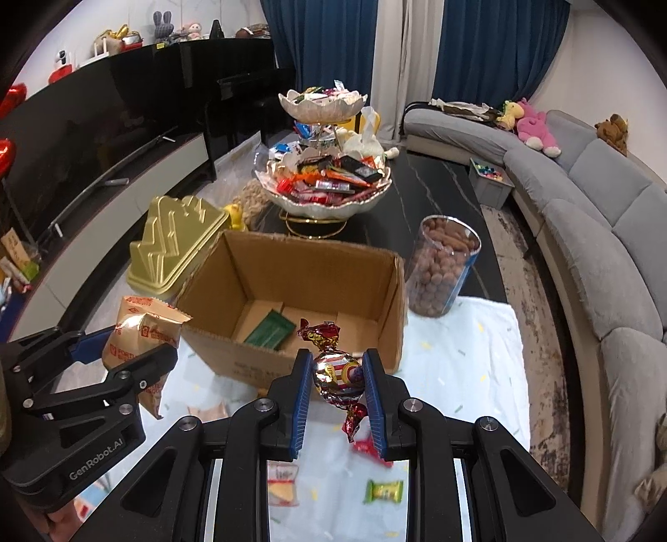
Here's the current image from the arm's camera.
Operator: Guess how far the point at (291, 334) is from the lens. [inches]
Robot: About 14.8 inches
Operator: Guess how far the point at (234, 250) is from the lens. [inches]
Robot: About 13.3 inches
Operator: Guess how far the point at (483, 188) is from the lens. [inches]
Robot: About 53.3 inches
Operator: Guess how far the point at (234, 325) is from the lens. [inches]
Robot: About 15.1 inches
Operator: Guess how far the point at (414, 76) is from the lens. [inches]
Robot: About 67.5 inches
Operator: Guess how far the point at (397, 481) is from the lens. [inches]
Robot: About 9.8 inches
